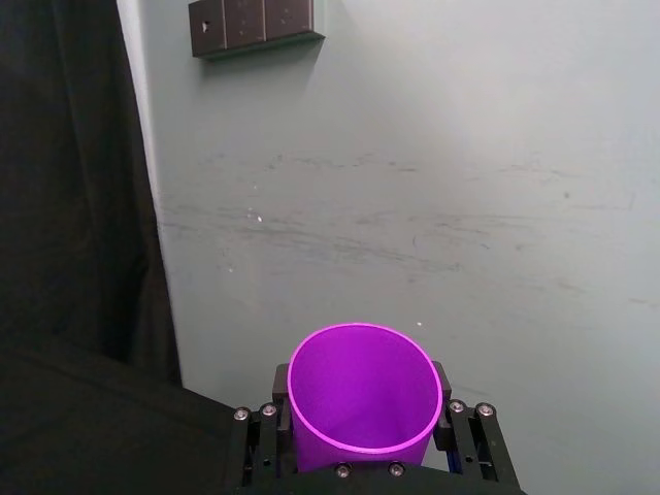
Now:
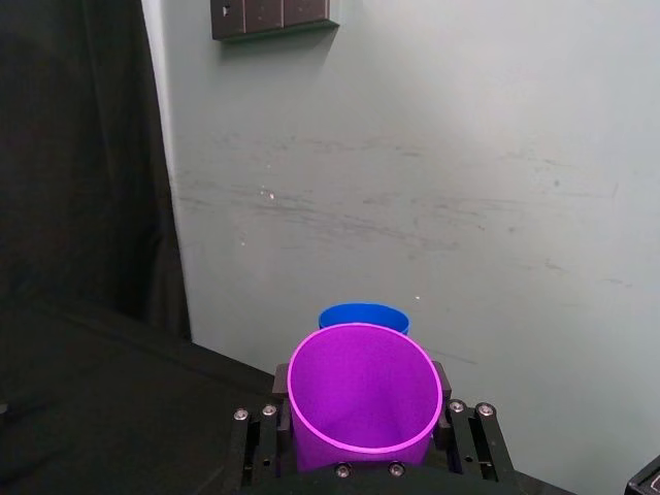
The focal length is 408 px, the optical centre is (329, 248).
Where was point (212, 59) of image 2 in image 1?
[195, 77]
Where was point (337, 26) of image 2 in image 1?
[323, 38]
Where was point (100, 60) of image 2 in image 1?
[76, 82]
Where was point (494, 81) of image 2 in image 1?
[492, 89]
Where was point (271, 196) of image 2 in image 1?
[259, 219]
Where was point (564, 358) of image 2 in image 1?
[585, 388]
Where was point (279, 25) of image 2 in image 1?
[262, 39]
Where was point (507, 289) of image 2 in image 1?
[518, 312]
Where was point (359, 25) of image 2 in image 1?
[345, 36]
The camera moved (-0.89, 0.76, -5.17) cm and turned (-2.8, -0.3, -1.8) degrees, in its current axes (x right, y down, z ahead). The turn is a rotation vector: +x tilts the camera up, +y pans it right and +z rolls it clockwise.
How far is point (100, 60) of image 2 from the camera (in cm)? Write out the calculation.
Same point in image 1: (76, 82)
Lens distortion: small
With the camera's turn undone = (76, 82) rotated by (2.8, 0.3, 1.8) degrees = (79, 51)
Parallax in x = 79 - 100 = -21 px
Pixels from centre = 79 - 329 = -250 px
Depth = (focal length * move right - pixels from centre * move ahead) / parallax = (408 * (-0.89) - (-250) * (-5.17)) / (-21) = (-363.12 - 1292.5) / (-21) = -1655.62 / (-21) = 78.8 cm
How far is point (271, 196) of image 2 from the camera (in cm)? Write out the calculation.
Same point in image 1: (259, 219)
Lens distortion: small
With the camera's turn undone = (259, 219) rotated by (2.8, 0.3, 1.8) degrees = (262, 197)
Parallax in x = 262 - 271 = -9 px, too small to triangulate
Depth by eye: about 82.4 cm
